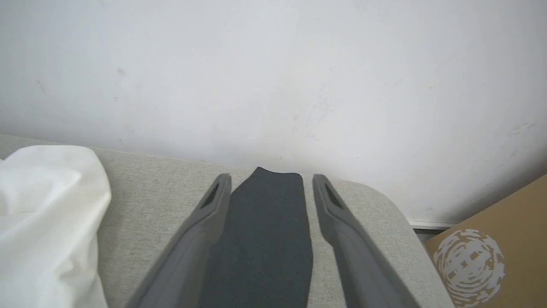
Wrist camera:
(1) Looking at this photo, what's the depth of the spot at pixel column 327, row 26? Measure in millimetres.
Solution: Maybe 272 millimetres.
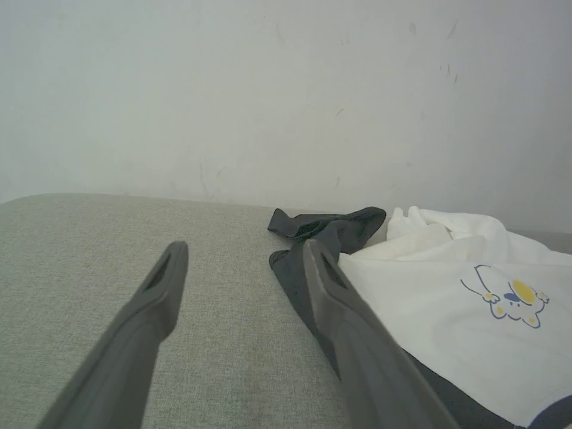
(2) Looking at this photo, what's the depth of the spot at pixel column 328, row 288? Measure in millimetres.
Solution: Maybe 84 millimetres.
